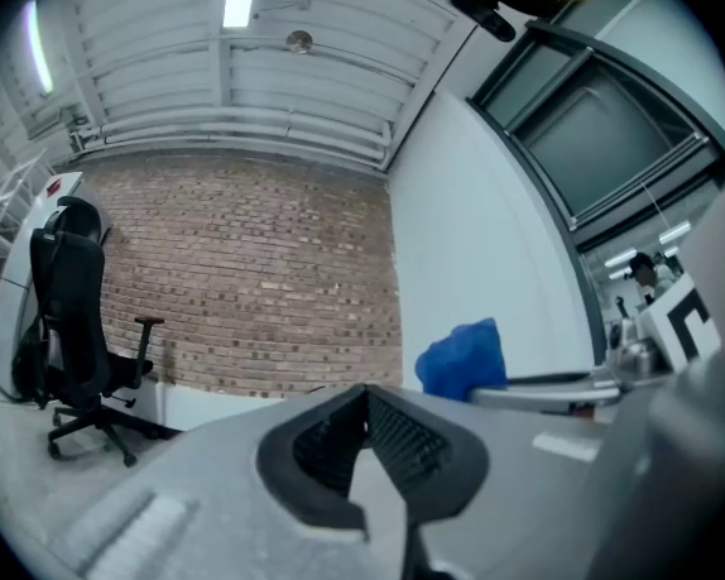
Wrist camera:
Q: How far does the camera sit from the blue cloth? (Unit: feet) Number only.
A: 0.5
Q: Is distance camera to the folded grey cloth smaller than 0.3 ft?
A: Folded grey cloth not visible
